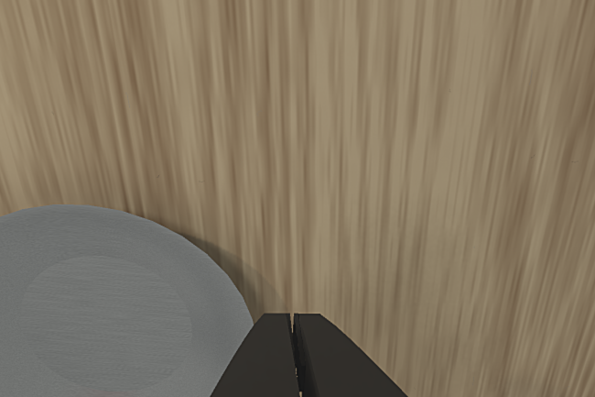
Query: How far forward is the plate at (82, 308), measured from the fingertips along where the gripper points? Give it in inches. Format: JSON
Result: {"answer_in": 3.5}
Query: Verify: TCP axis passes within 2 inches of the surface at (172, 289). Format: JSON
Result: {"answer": false}
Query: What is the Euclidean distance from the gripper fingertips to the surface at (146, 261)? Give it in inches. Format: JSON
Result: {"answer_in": 4.5}
